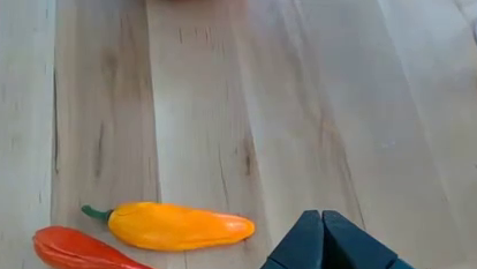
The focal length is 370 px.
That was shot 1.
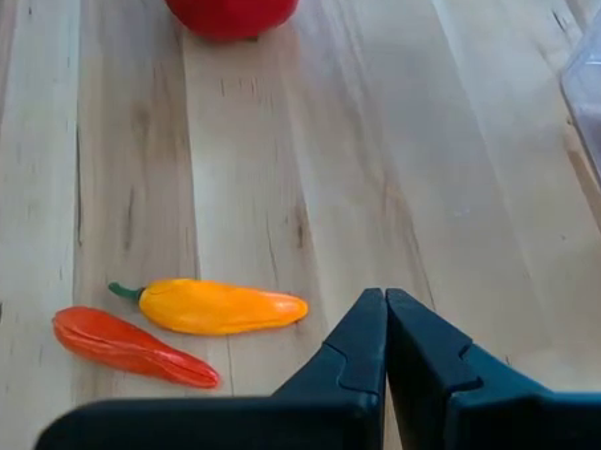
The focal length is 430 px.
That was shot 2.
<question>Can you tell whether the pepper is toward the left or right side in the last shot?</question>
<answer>left</answer>
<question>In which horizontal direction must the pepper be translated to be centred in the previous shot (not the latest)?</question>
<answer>right</answer>
